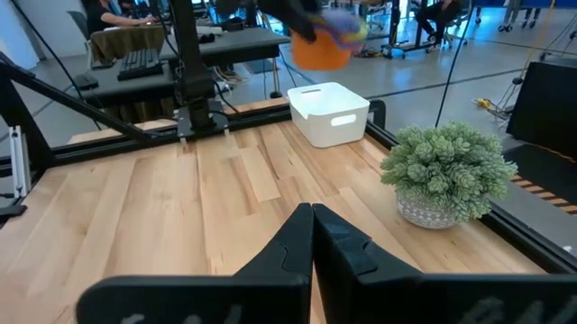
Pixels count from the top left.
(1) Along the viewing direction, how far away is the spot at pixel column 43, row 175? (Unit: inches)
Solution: Roughly 25.4 in.
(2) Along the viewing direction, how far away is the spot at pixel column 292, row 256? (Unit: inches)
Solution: Roughly 2.6 in.
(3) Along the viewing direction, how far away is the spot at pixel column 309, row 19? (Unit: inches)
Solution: Roughly 13.7 in.
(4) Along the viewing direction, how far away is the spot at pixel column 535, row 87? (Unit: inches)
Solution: Roughly 80.1 in.
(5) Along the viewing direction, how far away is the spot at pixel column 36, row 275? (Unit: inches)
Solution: Roughly 15.8 in.
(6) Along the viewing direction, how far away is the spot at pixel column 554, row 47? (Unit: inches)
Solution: Roughly 156.1 in.
